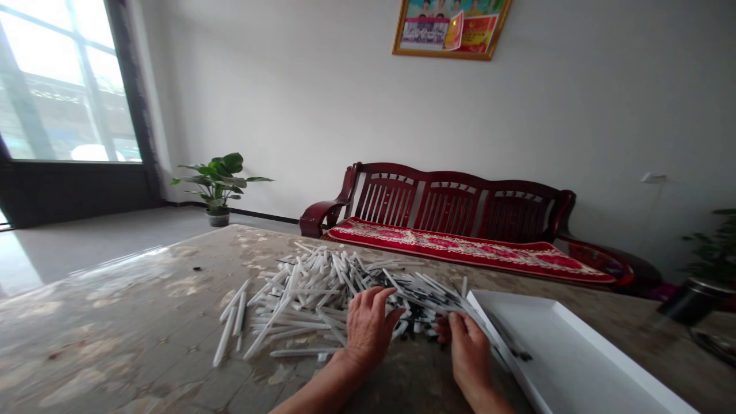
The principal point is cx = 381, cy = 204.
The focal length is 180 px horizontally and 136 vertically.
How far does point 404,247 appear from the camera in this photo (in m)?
1.014

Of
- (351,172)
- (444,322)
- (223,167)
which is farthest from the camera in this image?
(223,167)

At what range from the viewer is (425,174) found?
4.792 feet

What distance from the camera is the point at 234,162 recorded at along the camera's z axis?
4.854 ft

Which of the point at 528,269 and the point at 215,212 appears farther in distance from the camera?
the point at 215,212

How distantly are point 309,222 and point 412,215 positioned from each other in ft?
2.656

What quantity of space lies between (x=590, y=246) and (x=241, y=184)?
2485mm

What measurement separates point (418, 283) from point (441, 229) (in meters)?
1.038

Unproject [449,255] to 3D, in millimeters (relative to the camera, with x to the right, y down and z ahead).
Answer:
(372, 371, 998)

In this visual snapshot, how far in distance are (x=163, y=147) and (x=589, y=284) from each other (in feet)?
11.564

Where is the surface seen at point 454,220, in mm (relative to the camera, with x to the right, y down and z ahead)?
(586, 174, 1464)

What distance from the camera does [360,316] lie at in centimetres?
30.8

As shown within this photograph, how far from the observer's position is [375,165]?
1.439m

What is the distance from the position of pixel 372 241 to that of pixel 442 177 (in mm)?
890

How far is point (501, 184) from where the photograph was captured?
142.4cm

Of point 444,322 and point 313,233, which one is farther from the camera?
point 313,233

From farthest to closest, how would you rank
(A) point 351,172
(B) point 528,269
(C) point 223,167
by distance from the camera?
(C) point 223,167, (A) point 351,172, (B) point 528,269

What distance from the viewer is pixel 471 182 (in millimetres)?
1450

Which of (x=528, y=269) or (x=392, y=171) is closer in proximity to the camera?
(x=528, y=269)

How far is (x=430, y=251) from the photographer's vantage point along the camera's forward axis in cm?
99.7

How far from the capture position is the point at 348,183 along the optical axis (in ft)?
4.869

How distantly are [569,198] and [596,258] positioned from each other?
22.17 inches

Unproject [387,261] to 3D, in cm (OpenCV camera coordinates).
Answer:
(1.9, 26.3, 62.9)
